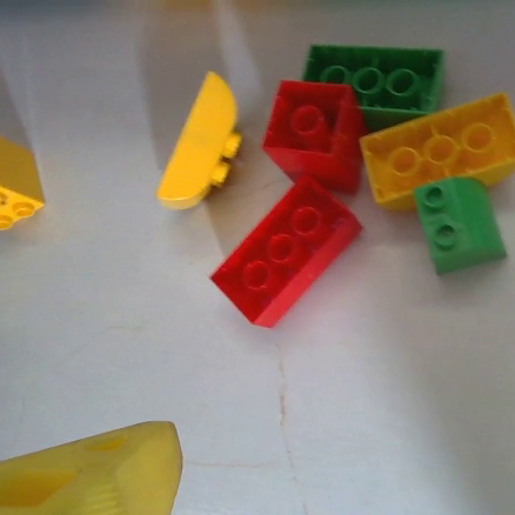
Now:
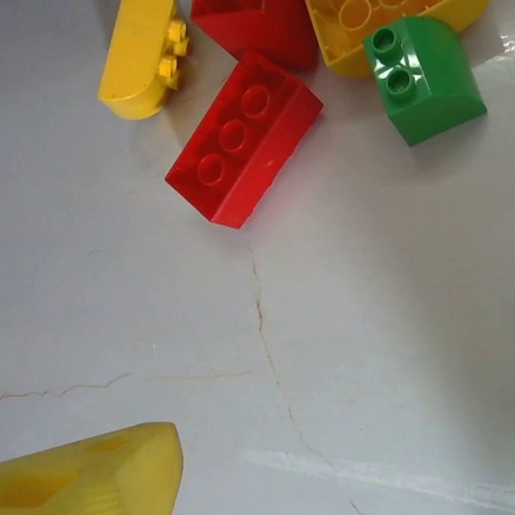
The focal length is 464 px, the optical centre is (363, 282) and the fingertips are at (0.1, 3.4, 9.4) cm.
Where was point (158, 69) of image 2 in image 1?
[212, 174]
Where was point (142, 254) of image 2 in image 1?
[166, 336]
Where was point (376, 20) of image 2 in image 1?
[422, 170]
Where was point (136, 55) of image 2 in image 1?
[196, 162]
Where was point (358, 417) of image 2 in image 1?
out of view
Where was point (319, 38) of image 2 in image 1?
[371, 176]
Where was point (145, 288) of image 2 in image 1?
[165, 370]
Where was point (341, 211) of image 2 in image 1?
[370, 323]
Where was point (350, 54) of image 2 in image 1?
[399, 196]
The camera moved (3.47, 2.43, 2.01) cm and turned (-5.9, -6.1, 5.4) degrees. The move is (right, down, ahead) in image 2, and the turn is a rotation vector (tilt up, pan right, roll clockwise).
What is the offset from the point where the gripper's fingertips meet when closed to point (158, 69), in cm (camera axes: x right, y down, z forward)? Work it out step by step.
Match in image 1: (212, 174)
Lens distortion: small
With the camera's turn undone = (212, 174) rotated by (5.9, 6.1, -5.4) degrees = (250, 139)
Parallax in x = 250 - 158 = 92 px
Pixels from centre = 250 - 363 = -113 px
Depth = (focal length * move right - pixels from centre * move ahead) / parallax = (464 * 3.47 - (-113) * 2.01) / 92 = (1610.08 - (-227.13)) / 92 = 1837.21 / 92 = 20.0 cm
Right of the camera: about -9.0 cm
Down from the camera: about -9.3 cm
From the fingertips = (right, down, depth) - fingertips = (-9.0, -9.3, 20.0) - (0.1, 3.4, 9.4) = (-9.1, -12.7, 10.6) cm
Between the fingers? no
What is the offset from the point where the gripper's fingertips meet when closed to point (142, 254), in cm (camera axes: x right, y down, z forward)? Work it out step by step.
Match in image 1: (166, 336)
Lens distortion: small
With the camera's turn undone = (166, 336) rotated by (5.9, 6.1, -5.4) degrees = (227, 302)
Parallax in x = 227 - 142 = 85 px
Pixels from centre = 227 - 363 = -136 px
Depth = (focal length * move right - pixels from centre * move ahead) / parallax = (464 * 3.47 - (-136) * 2.01) / 85 = (1610.08 - (-273.36)) / 85 = 1883.44 / 85 = 22.2 cm
Right of the camera = (x - centre x) * depth / focal length = (142 - 363) * 22.2 / 464 = -10.6 cm
Down from the camera = (y - centre y) * depth / focal length = (254 - 282) * 22.2 / 464 = -1.3 cm
From the fingertips = (right, down, depth) - fingertips = (-10.6, -1.3, 22.2) - (0.1, 3.4, 9.4) = (-10.7, -4.7, 12.8) cm
Between the fingers? no
